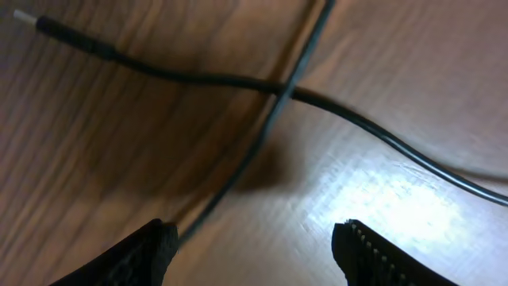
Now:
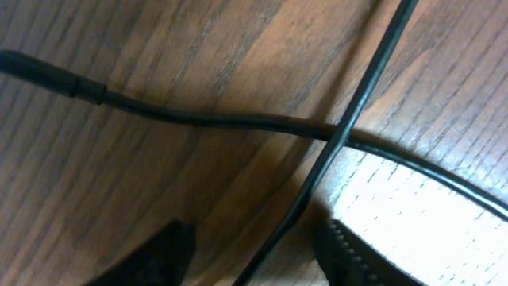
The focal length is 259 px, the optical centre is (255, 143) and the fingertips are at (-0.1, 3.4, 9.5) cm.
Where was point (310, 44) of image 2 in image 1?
[268, 24]
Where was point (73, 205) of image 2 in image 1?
[84, 144]
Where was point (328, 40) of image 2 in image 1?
[281, 22]
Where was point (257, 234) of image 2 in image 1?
[228, 167]
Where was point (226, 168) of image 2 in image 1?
[204, 117]
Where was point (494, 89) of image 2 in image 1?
[403, 59]
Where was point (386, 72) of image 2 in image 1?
[324, 46]
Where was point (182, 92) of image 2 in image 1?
[172, 57]
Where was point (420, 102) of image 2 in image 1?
[349, 70]
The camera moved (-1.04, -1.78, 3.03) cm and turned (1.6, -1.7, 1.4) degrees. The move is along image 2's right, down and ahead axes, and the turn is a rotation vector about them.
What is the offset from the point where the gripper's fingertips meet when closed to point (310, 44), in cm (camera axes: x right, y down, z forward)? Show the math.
Match in image 1: (268, 24)
Lens distortion: small
With the camera's turn undone = (268, 24) rotated by (-1.6, 1.7, -1.4) degrees = (273, 32)
Disparity in x = 273 − 310 = -37 px
Pixels from centre = 273 − 255 = 18 px
Depth = (focal length × move right − pixels from centre × move ahead) / disparity = (259 × (-1.04) − 18 × 3.03) / (-37) = (-269.36 − 54.54) / (-37) = -323.9 / (-37) = 8.8 cm
Right of the camera = (x − centre x) × depth / focal length = (310 − 255) × 8.8 / 259 = 1.9 cm
Down from the camera = (y − centre y) × depth / focal length = (44 − 143) × 8.8 / 259 = -3.4 cm
Offset = (right, down, depth) − fingertips = (1.9, -3.4, 8.8) − (-0.1, 3.4, 9.5) = (2.0, -6.8, -0.7) cm
Would closing now pinch that exact spot? no
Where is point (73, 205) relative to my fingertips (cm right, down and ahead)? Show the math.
Match in image 1: (84, 144)
Lens distortion: small
With the camera's turn undone = (84, 144) rotated by (-1.6, 1.7, -1.4) degrees = (95, 155)
Disparity in y = 155 − 205 = -50 px
Pixels from centre = 155 − 143 = 12 px
Depth = (focal length × move down − pixels from centre × move ahead) / disparity = (259 × (-1.78) − 12 × 3.03) / (-50) = (-461.02 − 36.36) / (-50) = -497.38 / (-50) = 9.9 cm
Right of the camera = (x − centre x) × depth / focal length = (73 − 255) × 9.9 / 259 = -7.0 cm
Down from the camera = (y − centre y) × depth / focal length = (205 − 143) × 9.9 / 259 = 2.4 cm
Offset = (right, down, depth) − fingertips = (-7.0, 2.4, 9.9) − (-0.1, 3.4, 9.5) = (-6.9, -1.0, 0.4) cm
Would closing now pinch that exact spot? no
